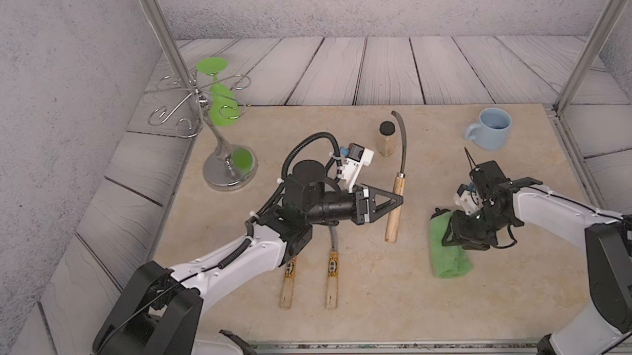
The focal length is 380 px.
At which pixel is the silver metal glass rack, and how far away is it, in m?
(227, 167), 1.070 m
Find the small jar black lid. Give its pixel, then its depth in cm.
(385, 132), 105.1 cm
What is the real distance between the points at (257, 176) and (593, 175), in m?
0.973
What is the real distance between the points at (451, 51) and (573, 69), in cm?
38.1
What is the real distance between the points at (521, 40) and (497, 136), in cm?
28.5
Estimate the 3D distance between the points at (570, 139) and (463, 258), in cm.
60.3
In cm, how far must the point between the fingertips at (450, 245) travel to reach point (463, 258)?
4.2
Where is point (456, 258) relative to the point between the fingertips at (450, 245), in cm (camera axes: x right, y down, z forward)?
0.1, 1.5, -5.4
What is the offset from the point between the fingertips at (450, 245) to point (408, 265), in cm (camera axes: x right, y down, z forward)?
-9.8, 4.7, -0.1
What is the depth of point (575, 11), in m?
1.023
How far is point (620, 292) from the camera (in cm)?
45.8
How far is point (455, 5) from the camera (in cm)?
101.2
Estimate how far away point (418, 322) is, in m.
0.827
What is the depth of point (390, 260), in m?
0.911
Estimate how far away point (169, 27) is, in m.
1.042
